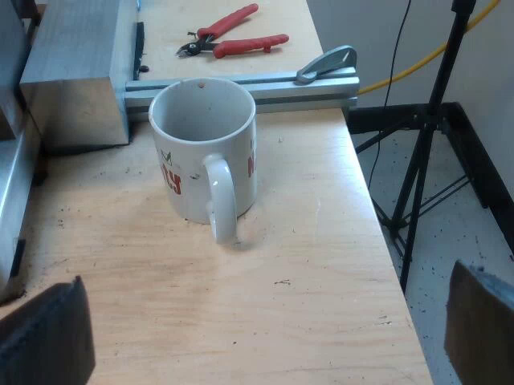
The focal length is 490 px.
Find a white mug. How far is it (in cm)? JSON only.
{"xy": [205, 148], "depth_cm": 36.2}
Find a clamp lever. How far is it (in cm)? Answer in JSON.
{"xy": [325, 62], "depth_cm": 52.5}
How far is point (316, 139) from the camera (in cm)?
50.3
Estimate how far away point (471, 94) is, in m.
1.444
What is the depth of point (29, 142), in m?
0.440
